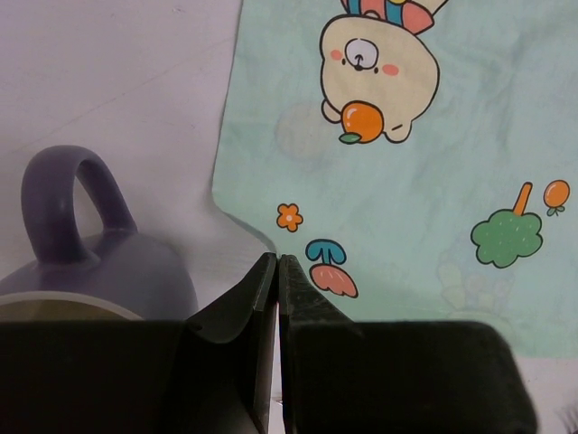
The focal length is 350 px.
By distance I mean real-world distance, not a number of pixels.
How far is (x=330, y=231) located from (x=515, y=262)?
0.14 m

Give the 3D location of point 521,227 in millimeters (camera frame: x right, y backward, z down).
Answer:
(157, -239, 4)

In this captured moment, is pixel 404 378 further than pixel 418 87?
No

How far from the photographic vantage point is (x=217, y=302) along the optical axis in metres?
0.09

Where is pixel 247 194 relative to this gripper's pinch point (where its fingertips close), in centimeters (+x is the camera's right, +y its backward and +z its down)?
(-1.9, -5.0, -3.2)

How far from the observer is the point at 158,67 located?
17.5 centimetres

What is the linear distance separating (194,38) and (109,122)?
0.197 ft

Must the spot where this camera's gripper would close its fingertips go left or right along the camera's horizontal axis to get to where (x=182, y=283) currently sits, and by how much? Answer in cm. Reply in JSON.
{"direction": "left", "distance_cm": 4.7}

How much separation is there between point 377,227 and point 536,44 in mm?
144

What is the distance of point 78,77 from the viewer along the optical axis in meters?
0.17

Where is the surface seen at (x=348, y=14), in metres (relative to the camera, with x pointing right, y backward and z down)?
(0.030, -0.186, -0.110)

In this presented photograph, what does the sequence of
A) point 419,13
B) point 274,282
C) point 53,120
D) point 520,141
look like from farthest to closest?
point 520,141 → point 419,13 → point 53,120 → point 274,282

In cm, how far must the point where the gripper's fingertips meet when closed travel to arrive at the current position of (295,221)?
6.2

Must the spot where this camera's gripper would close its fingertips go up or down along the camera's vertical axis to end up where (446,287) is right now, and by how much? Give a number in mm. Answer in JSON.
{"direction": "down", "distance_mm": 28}

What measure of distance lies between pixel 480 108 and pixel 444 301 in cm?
12.7

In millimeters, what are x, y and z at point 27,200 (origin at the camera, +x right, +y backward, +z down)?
(-74, -97, -6)

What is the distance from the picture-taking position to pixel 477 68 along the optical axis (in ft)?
0.68

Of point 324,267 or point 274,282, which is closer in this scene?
point 274,282

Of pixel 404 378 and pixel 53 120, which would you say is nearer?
pixel 404 378

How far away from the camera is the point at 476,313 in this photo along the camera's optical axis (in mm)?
250

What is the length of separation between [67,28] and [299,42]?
11.1 centimetres

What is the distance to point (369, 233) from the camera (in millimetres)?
219

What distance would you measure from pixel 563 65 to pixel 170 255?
258 millimetres

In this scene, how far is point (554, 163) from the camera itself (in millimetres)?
231

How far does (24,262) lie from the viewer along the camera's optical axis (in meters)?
0.18

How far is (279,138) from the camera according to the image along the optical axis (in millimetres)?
195

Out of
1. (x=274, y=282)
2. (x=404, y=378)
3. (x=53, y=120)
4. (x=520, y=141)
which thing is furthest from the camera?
(x=520, y=141)
